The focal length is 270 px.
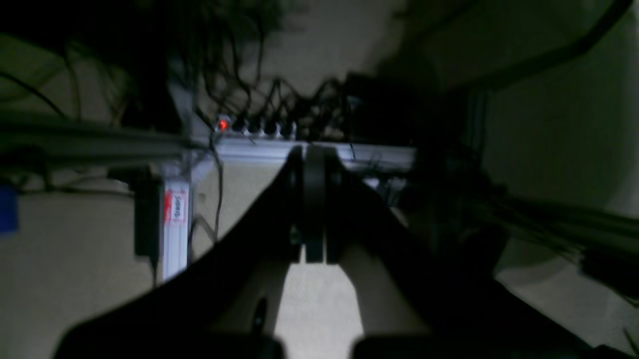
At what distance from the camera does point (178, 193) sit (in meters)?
0.748

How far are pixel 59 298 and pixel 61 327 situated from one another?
99 mm

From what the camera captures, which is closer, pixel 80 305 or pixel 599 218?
pixel 599 218

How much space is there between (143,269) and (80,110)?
1.850 feet

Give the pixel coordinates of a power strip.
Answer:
[254, 128]

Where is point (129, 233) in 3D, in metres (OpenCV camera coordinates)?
(-0.638, 0.179, 0.909)

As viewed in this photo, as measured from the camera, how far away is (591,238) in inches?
22.03

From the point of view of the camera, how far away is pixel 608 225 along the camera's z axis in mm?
550

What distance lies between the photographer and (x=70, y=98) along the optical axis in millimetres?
876

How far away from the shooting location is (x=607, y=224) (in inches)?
21.77

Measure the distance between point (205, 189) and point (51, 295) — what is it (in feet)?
2.054

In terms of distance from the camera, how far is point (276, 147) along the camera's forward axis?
0.855 m

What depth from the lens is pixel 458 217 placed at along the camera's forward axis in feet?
2.942

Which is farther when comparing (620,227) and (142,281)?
(142,281)

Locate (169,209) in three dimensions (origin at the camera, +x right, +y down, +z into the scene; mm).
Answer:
(-415, 82, 752)

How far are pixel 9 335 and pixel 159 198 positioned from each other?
75.6 centimetres

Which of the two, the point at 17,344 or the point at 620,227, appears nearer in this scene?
the point at 620,227

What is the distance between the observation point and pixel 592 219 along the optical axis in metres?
0.577
